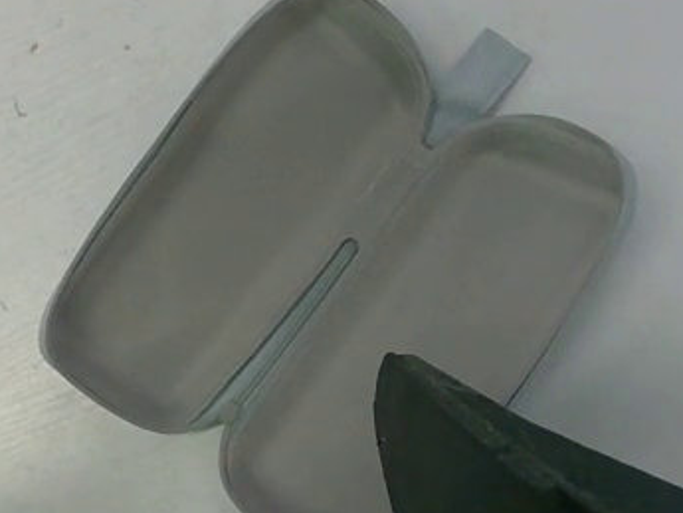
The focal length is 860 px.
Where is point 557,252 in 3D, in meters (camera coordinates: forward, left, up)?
(0.343, -0.078, 0.001)

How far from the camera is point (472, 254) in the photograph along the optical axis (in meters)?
0.35

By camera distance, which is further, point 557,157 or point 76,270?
point 557,157

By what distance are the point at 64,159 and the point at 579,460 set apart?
0.30m

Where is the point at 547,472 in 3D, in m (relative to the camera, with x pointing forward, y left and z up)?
(0.096, -0.021, -0.023)

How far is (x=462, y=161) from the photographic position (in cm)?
34.7

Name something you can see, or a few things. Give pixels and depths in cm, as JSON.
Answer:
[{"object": "opened case", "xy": [321, 282], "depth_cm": 34.2}]

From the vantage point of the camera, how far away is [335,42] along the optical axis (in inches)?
13.21

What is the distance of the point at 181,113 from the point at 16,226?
3.96 inches

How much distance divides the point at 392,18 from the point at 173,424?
0.18 m

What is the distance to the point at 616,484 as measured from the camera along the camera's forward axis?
0.10m

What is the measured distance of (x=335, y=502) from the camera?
0.34 m

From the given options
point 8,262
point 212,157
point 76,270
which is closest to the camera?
point 76,270

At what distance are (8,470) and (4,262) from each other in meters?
0.09

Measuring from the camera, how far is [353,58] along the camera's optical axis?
0.34 m

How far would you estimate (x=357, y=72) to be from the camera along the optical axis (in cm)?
34.1

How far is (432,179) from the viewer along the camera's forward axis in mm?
345

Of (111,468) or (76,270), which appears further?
(111,468)
